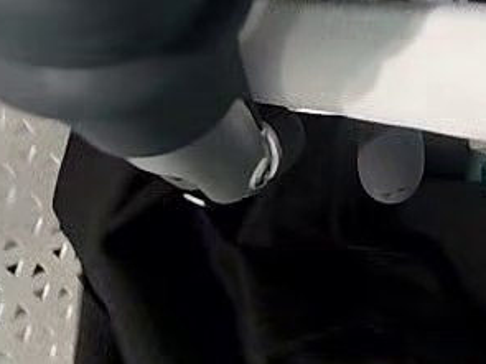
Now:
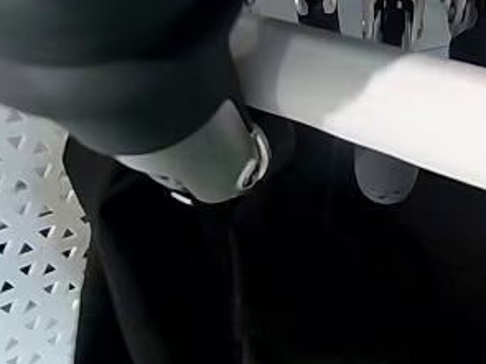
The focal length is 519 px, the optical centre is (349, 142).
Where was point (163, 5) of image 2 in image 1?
on the gripper
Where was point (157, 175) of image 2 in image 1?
on the gripper
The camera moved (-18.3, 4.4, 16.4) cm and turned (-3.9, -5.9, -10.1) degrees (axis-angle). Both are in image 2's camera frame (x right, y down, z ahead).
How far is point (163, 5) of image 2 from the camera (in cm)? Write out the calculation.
In image 1: it moves with the camera, so can't triangulate
Depth by eye: about 5.3 cm
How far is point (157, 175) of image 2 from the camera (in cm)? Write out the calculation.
In image 1: it moves with the camera, so can't triangulate
Depth by eye: about 8.5 cm
